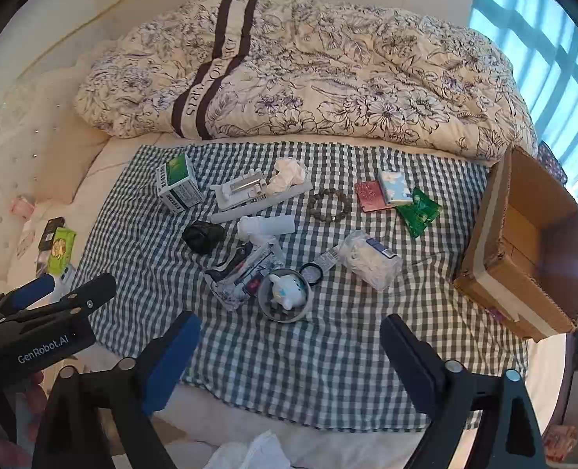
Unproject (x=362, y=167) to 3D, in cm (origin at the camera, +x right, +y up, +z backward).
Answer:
(15.6, 14.4, -48.5)

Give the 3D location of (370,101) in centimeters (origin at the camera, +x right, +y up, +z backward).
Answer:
(18.8, 31.4, -47.9)

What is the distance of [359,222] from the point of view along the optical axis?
0.437 metres

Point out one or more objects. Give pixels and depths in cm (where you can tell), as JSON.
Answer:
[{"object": "green packet", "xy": [420, 212], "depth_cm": 40.7}, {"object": "black pouch", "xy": [202, 236], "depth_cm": 41.9}, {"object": "rumpled floral duvet", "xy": [311, 71], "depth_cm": 58.0}, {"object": "bead bracelet", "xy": [330, 205]}, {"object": "checked cloth", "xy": [330, 356], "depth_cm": 34.0}, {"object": "open cardboard box", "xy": [526, 243]}]

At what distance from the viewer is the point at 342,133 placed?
515 mm

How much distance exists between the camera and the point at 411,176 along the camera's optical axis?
0.448 metres

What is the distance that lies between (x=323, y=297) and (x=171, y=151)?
0.567m

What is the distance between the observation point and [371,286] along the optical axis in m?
0.377

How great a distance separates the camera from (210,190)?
20.27 inches

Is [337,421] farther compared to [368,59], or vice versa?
[368,59]

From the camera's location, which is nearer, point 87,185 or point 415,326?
point 415,326

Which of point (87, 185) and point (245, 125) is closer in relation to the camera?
point (245, 125)

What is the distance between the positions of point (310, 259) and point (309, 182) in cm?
16.2

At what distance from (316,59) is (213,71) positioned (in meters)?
0.332

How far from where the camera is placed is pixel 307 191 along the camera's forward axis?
1.597 feet

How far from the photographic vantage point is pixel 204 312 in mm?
405

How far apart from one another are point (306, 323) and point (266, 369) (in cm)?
10.3

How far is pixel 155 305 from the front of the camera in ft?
1.383
